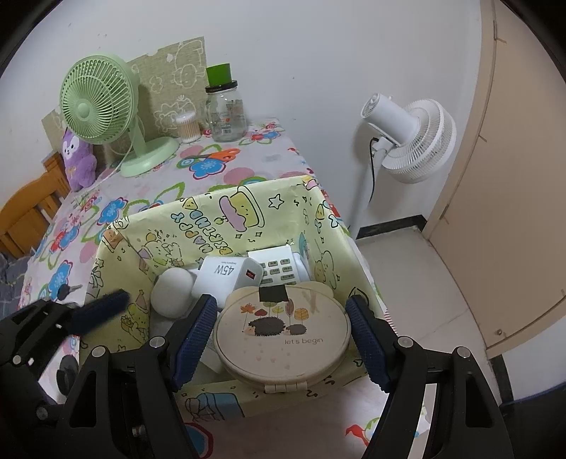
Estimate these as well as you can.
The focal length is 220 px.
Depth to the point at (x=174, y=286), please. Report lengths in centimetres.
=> Approximately 19.6 cm.
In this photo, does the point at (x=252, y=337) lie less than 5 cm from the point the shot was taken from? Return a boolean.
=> False
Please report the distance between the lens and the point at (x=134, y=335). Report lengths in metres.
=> About 0.147 m from the camera.
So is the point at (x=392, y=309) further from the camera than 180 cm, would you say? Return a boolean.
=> False
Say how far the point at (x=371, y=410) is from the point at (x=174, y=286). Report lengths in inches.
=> 8.7 in or so.
